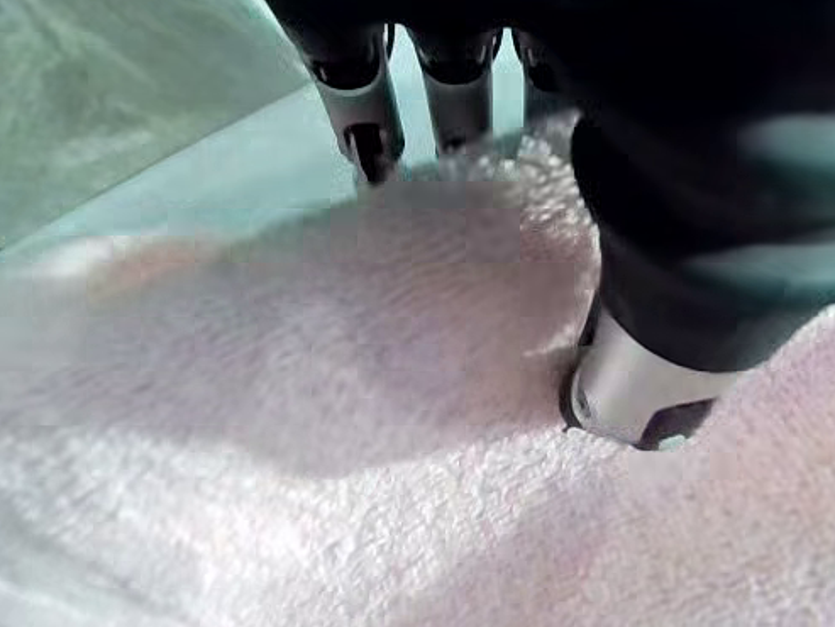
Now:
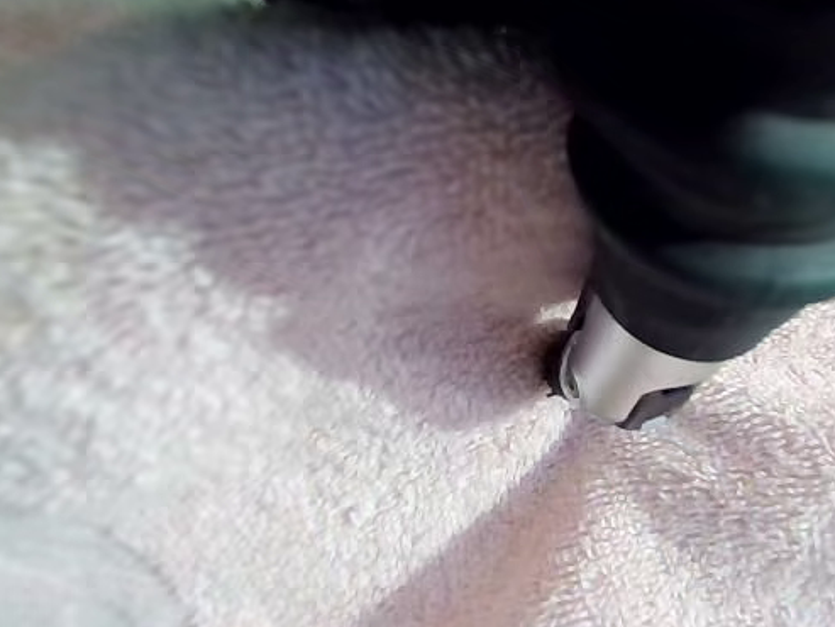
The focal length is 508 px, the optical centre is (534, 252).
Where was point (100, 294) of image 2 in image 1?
out of view
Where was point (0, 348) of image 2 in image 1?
out of view
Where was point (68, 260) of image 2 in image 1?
out of view
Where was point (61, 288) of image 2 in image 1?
out of view
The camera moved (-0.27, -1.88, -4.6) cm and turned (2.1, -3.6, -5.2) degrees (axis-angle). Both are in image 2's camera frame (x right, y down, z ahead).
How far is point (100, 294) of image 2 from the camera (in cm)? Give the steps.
Match in image 1: out of view, so can't triangulate
Estimated depth: about 9.2 cm
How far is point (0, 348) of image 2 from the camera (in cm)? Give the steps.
Match in image 1: out of view, so can't triangulate
Estimated depth: about 8.8 cm
